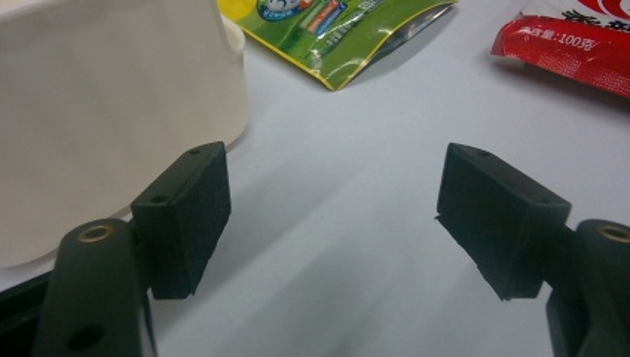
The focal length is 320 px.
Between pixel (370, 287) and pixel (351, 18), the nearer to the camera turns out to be pixel (370, 287).
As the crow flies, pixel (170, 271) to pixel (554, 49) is 22.8 centimeters.
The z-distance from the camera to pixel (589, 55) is 18.0 centimeters.
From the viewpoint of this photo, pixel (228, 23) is 14.1 centimeters away.
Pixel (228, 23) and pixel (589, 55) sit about 19.6 centimeters from each other.
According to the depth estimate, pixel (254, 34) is 21.5 centimeters from the camera.
